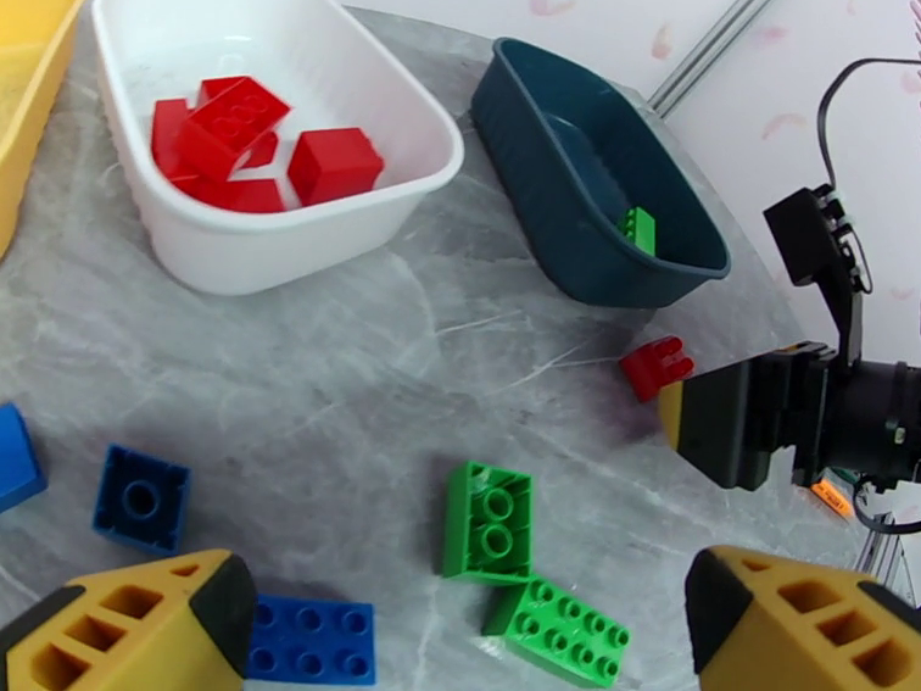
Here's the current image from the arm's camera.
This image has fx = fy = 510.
If your eyes travel up the frame, which of the green lego @ (489,499) or the green brick @ (542,623) is the final one they meet?
[A] the green lego
[B] the green brick
[A] the green lego

With y growing downward, would a filter keeping objects whose y is smaller than the y of the green lego @ (489,499) keep the green brick @ (542,623)?
[A] no
[B] yes
[A] no

